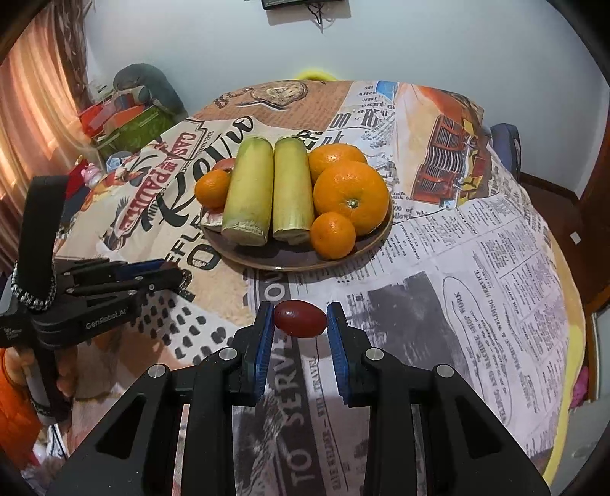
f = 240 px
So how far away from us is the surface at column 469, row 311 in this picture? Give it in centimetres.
14.4 cm.
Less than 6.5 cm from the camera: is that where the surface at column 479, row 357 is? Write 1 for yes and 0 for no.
0
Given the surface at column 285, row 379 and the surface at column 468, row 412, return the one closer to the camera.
The surface at column 468, row 412, I think.
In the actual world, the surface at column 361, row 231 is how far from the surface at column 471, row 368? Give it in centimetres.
It's about 13.9 cm.
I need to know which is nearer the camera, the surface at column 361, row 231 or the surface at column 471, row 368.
The surface at column 471, row 368 sits closer.
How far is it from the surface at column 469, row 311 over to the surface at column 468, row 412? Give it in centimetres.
About 13.0 cm, straight-line.
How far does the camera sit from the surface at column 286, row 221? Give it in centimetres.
I'd say 17.7 cm.
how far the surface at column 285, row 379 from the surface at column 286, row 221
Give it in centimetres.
Somewhere around 11.3 cm.
